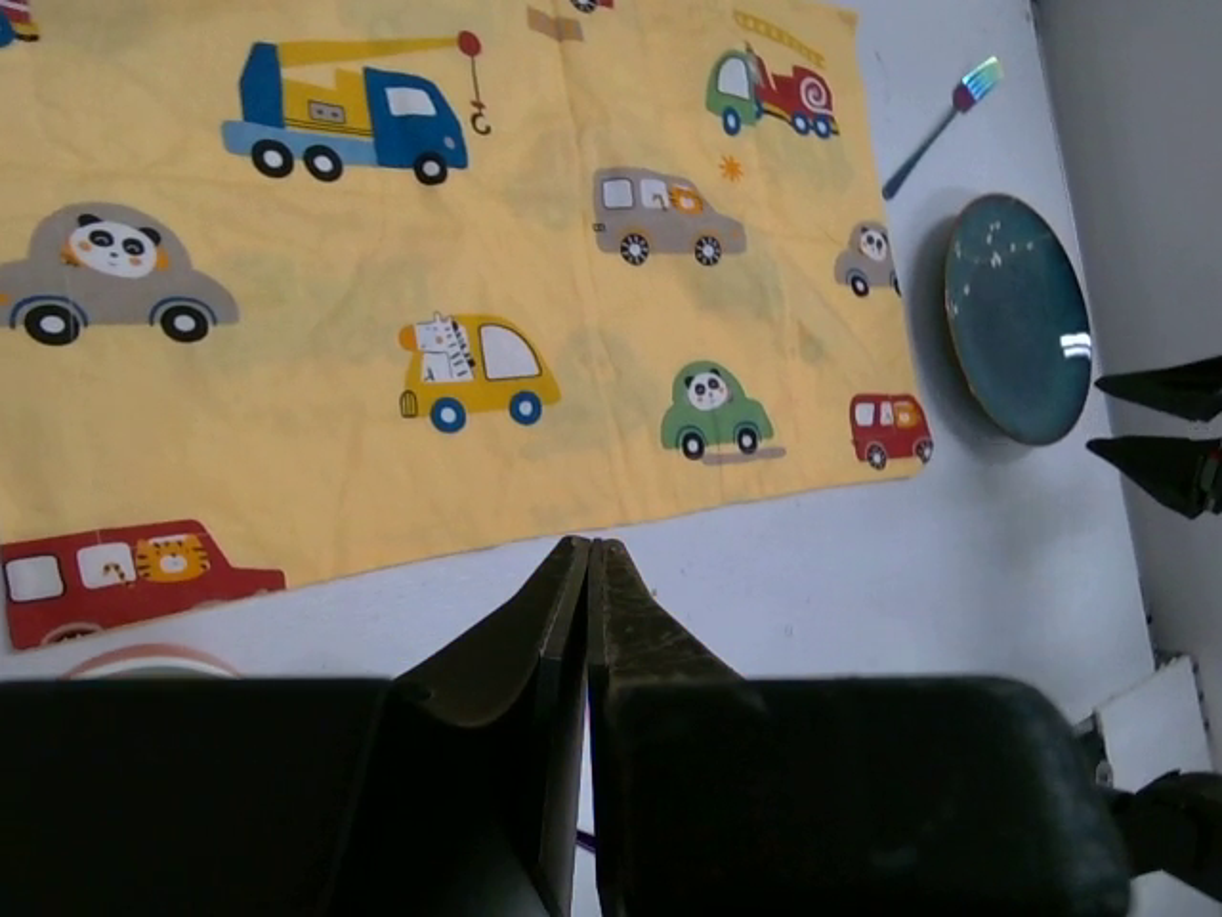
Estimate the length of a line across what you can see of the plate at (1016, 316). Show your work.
Real size ≈ 21.4 cm
Opposite edges: (987, 198), (1048, 444)
Apparent size = √((1048 − 987)² + (444 − 198)²) = 253 px
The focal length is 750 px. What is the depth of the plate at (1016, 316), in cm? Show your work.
Depth = focal length × real size / apparent size = 750 × 21.4 / 253 = 63.4 cm
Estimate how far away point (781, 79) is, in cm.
53.5
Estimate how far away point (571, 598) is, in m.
0.114
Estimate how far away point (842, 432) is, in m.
0.527
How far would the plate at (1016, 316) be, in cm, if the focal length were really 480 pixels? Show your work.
Depth = focal length × real size / apparent size = 480 × 21.4 / 253 = 40.6 cm
